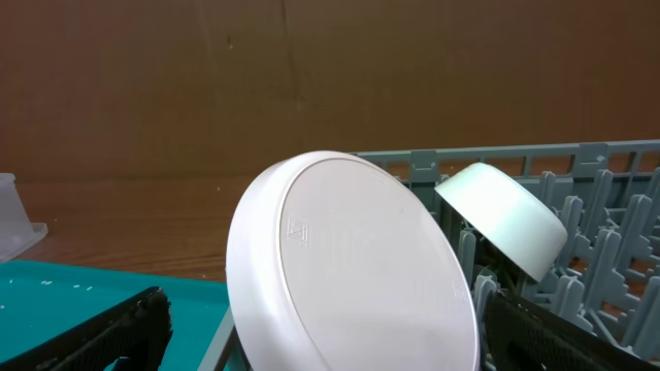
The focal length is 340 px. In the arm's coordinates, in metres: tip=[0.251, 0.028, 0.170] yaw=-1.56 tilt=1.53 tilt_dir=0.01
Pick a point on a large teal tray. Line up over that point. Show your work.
Large teal tray: at (48, 300)
Going straight down, the gripper lands: below the image
Offset right in the image ~ -0.338 m
Offset up in the image ~ 0.207 m
Image right, in the arm's axes = (cos(yaw), sin(yaw)) = (cos(-1.56), sin(-1.56)) = (0.011, -1.000)
Image up, in the arm's axes = (-sin(yaw), cos(yaw)) = (1.000, 0.011)
Move = offset right * image right + offset up * image up = -0.338 * (0.011, -1.000) + 0.207 * (1.000, 0.011) = (0.203, 0.340) m
Target = tip + move = (0.251, 0.028) + (0.203, 0.340) = (0.454, 0.368) m
Length of the move = sqrt(0.203**2 + 0.340**2) = 0.396 m
Already lined up (within 0.02 m)? 0.396 >= 0.02, so no
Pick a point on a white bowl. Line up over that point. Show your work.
White bowl: at (512, 217)
Going straight down, the gripper lands: below the image
Offset right in the image ~ 0.134 m
Offset up in the image ~ 0.150 m
Image right, in the arm's axes = (cos(yaw), sin(yaw)) = (cos(-1.56), sin(-1.56)) = (0.011, -1.000)
Image up, in the arm's axes = (-sin(yaw), cos(yaw)) = (1.000, 0.011)
Move = offset right * image right + offset up * image up = 0.134 * (0.011, -1.000) + 0.150 * (1.000, 0.011) = (0.151, -0.132) m
Target = tip + move = (0.251, 0.028) + (0.151, -0.132) = (0.402, -0.104) m
Length of the move = sqrt(0.151**2 + (-0.132)**2) = 0.201 m
Already lined up (within 0.02 m)? 0.201 >= 0.02, so no
